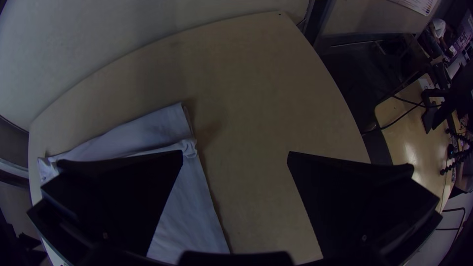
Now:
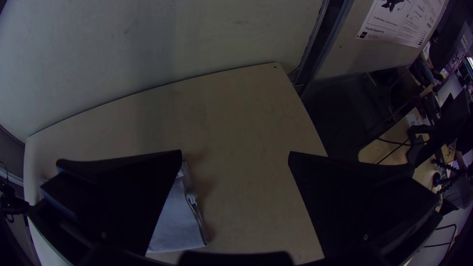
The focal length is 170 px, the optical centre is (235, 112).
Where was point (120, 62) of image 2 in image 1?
[119, 19]
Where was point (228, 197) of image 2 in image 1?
[237, 144]
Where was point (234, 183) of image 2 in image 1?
[242, 128]
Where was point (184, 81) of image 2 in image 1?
[186, 32]
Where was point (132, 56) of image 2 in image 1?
[131, 11]
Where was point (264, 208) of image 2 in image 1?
[279, 157]
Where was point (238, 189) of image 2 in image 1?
[247, 135]
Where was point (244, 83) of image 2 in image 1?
[248, 29]
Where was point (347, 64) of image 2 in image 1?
[354, 21]
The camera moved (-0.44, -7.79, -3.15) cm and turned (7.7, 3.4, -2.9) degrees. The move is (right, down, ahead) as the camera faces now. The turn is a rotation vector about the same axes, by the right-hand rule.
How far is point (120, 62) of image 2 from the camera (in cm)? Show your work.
Same point in image 1: (119, 19)
Lens distortion: too large to triangulate
Estimated depth: about 33.8 cm
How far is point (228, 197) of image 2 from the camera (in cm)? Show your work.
Same point in image 1: (237, 144)
Lens distortion: too large to triangulate
Estimated depth: about 30.9 cm
